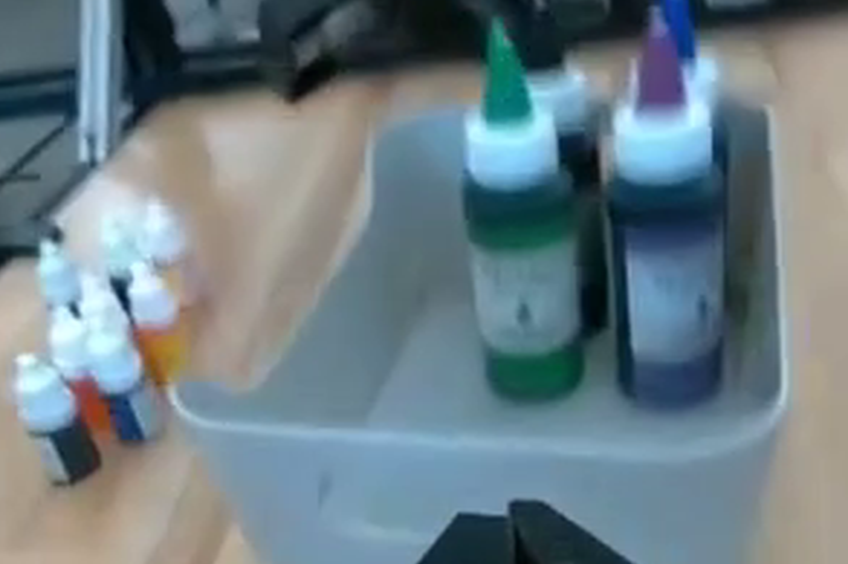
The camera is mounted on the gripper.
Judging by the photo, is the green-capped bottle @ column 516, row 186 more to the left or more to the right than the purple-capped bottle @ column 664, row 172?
left
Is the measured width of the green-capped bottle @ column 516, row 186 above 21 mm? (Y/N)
Y
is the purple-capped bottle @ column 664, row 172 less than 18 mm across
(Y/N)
N
